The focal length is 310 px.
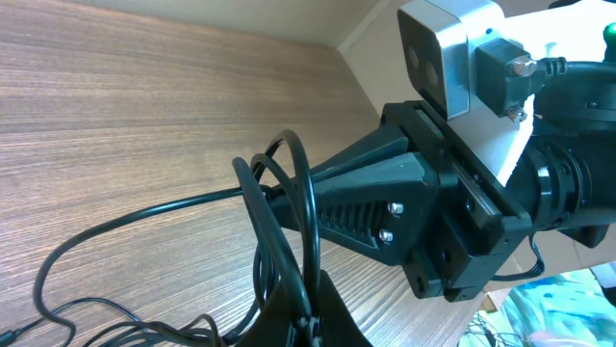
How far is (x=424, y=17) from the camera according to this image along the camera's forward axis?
0.392ft

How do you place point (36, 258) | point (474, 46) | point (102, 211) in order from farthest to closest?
point (102, 211)
point (36, 258)
point (474, 46)

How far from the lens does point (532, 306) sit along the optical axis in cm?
205.0

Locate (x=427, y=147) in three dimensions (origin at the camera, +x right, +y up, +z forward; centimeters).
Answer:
(5.8, 1.3, 15.1)

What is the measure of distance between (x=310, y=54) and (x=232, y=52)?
259 millimetres

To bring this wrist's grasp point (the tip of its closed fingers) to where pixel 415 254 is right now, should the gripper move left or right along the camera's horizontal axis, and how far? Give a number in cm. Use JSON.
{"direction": "right", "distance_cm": 5.7}

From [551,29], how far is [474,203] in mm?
92

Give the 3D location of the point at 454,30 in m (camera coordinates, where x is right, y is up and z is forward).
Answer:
(0.051, 0.050, 0.108)

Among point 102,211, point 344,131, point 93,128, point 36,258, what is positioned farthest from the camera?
point 344,131

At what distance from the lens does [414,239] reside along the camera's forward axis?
0.522 feet

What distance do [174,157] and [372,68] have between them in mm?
642

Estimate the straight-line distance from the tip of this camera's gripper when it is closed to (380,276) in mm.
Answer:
535

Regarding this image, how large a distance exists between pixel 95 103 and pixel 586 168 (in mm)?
514

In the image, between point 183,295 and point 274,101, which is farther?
point 274,101

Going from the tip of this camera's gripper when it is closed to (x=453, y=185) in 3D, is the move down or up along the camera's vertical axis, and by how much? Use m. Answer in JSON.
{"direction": "up", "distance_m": 0.029}

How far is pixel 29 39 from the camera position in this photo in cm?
40.8

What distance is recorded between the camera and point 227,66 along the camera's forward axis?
24.23 inches

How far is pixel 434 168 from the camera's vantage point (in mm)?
142

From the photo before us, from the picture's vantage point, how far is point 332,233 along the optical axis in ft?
0.52

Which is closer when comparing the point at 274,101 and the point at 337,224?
the point at 337,224

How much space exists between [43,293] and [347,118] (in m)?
0.66

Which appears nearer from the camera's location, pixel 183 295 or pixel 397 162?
pixel 397 162

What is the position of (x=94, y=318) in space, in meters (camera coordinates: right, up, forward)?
(-0.216, -0.146, 0.312)

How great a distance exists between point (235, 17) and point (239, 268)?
0.53 meters

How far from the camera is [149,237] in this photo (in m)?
0.38

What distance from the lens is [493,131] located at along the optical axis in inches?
5.32

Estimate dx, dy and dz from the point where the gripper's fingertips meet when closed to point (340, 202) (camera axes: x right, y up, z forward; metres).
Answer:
(0.016, 0.020, 0.053)
